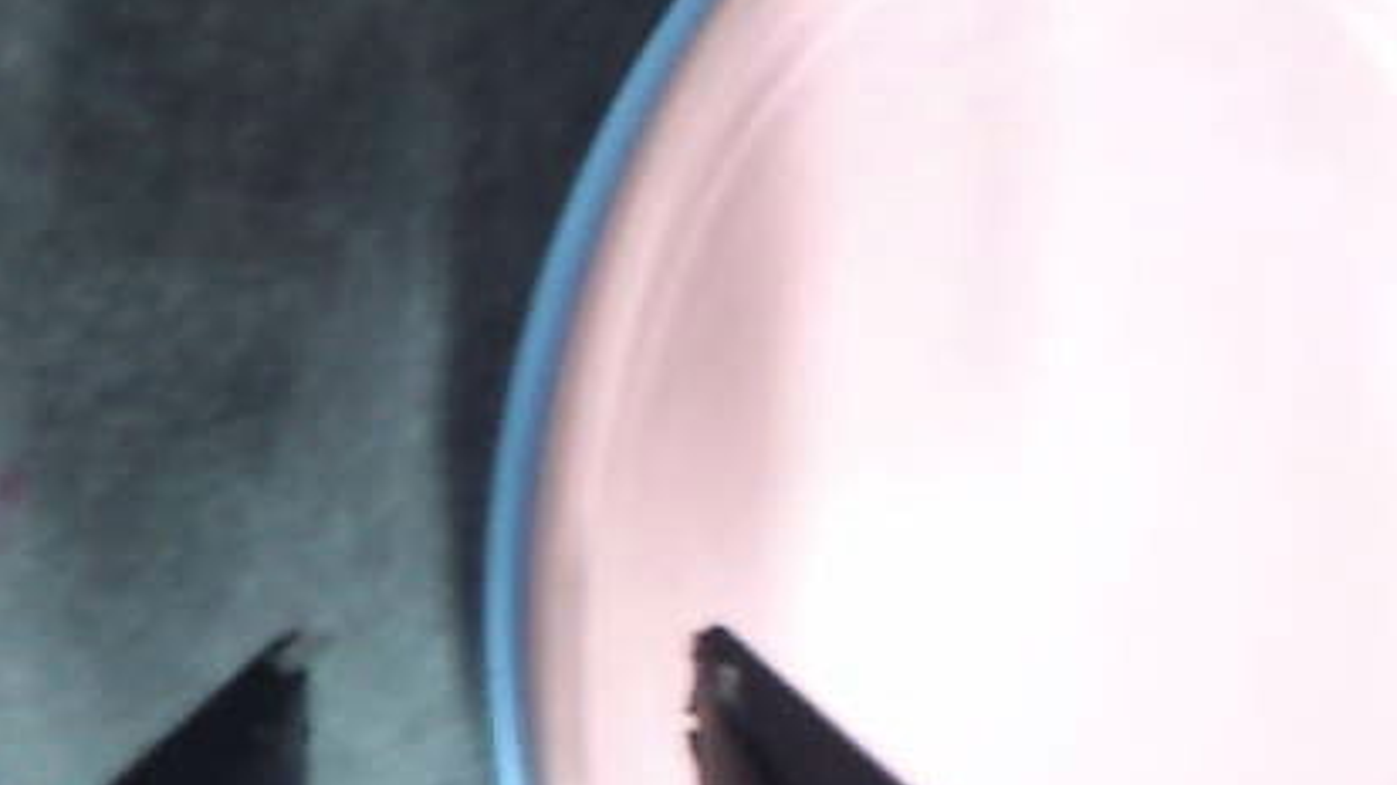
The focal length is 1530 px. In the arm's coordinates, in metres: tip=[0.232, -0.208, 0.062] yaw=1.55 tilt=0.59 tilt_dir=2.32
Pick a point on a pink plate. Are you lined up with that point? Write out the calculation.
Pink plate: at (1090, 350)
Going straight down, the gripper lands at: (351, 613)
Error right in the picture ≈ 0.091 m
Error up in the picture ≈ 0.027 m
Picture right, in the arm's axes = (cos(yaw), sin(yaw)) = (cos(1.55), sin(1.55)) = (0.021, 1.000)
Picture up, in the arm's axes = (-sin(yaw), cos(yaw)) = (-1.000, 0.021)
Move = error right × picture right + error up × picture up = 0.091 × (0.021, 1.000) + 0.027 × (-1.000, 0.021) = (-0.025, 0.092) m
Target = tip + move = (0.232, -0.208) + (-0.025, 0.092) = (0.207, -0.116) m
Distance to move = √((-0.025)² + 0.092²) = 0.095 m
Lined up (within 0.02 m)? 0.095 ≥ 0.02, so no
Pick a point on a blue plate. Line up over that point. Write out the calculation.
Blue plate: at (522, 417)
Going straight down, the gripper lands at: (351, 613)
Error right in the picture ≈ 0.009 m
Error up in the picture ≈ 0.021 m
Picture right, in the arm's axes = (cos(yaw), sin(yaw)) = (cos(1.55), sin(1.55)) = (0.021, 1.000)
Picture up, in the arm's axes = (-sin(yaw), cos(yaw)) = (-1.000, 0.021)
Move = error right × picture right + error up × picture up = 0.009 × (0.021, 1.000) + 0.021 × (-1.000, 0.021) = (-0.021, 0.009) m
Target = tip + move = (0.232, -0.208) + (-0.021, 0.009) = (0.211, -0.199) m
Distance to move = √((-0.021)² + 0.009²) = 0.023 m
Lined up already (within 0.02 m)? 0.023 ≥ 0.02, so no
